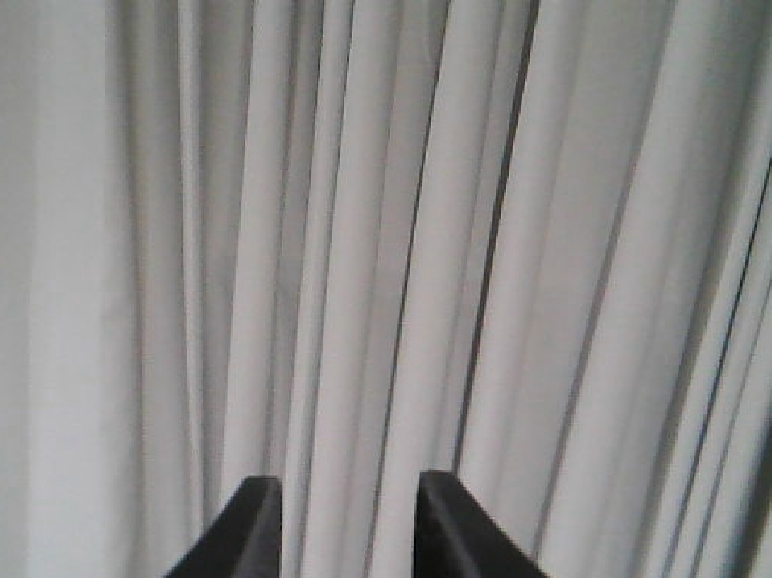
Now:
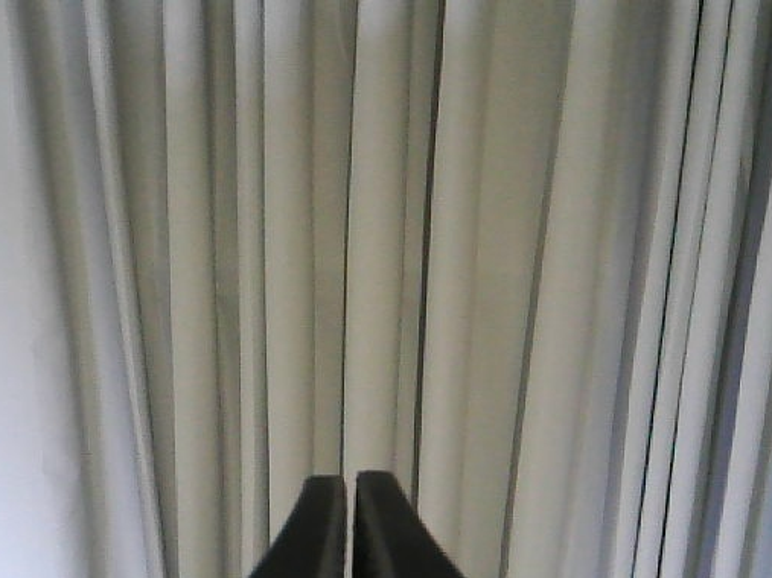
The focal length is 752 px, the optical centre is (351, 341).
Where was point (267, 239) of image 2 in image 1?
[334, 232]
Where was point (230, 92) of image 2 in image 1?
[311, 83]
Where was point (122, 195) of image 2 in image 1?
[197, 178]
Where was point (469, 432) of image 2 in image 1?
[516, 439]
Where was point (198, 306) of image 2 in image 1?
[260, 291]
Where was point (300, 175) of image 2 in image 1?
[373, 172]
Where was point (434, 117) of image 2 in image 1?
[513, 123]
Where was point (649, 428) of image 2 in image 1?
[700, 453]
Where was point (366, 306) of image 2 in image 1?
[425, 306]
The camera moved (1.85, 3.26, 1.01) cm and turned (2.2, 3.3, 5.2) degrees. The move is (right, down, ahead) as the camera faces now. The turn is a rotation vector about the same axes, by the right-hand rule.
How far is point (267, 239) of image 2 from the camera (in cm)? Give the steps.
In image 1: (334, 232)
Lens distortion: small
With the camera's turn undone = (334, 232) rotated by (-2.2, -3.3, -5.2) degrees = (282, 265)
Shift in y = 265 - 239 = 26 px
Pixels from centre = 265 - 341 = -76 px
Depth = (focal length * move down - pixels from centre * move ahead) / shift = (752 * 3.26 - (-76) * 1.01) / 26 = (2451.52 - (-76.76)) / 26 = 2528.28 / 26 = 97.2 cm
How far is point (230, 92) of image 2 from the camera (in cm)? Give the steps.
In image 1: (311, 83)
Lens distortion: small
With the camera's turn undone = (311, 83) rotated by (-2.2, -3.3, -5.2) degrees = (246, 120)
Shift in y = 120 - 92 = 28 px
Pixels from centre = 120 - 341 = -221 px
Depth = (focal length * move down - pixels from centre * move ahead) / shift = (752 * 3.26 - (-221) * 1.01) / 28 = (2451.52 - (-223.21)) / 28 = 2674.73 / 28 = 95.5 cm
